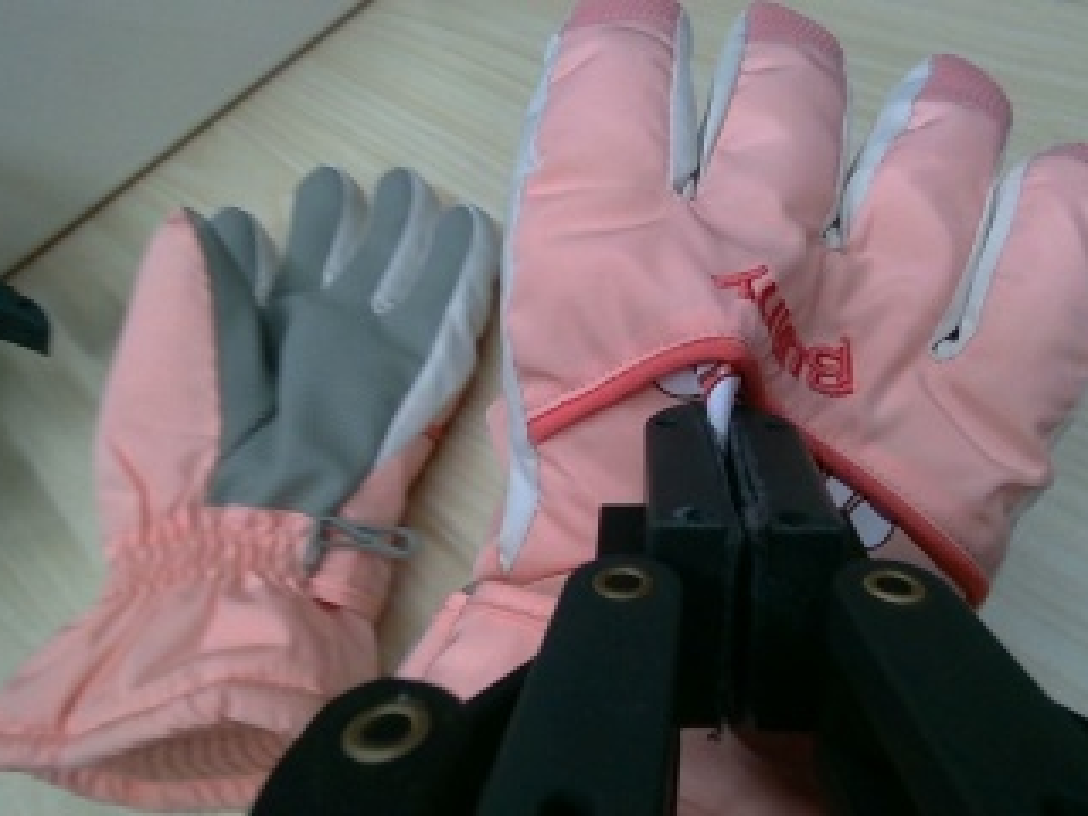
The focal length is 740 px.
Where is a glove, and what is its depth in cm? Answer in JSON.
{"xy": [294, 362], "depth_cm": 22.4}
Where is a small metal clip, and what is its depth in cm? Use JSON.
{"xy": [389, 542], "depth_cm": 20.7}
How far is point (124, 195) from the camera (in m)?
0.35
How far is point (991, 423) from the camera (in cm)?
9.9
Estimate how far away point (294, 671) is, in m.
0.17
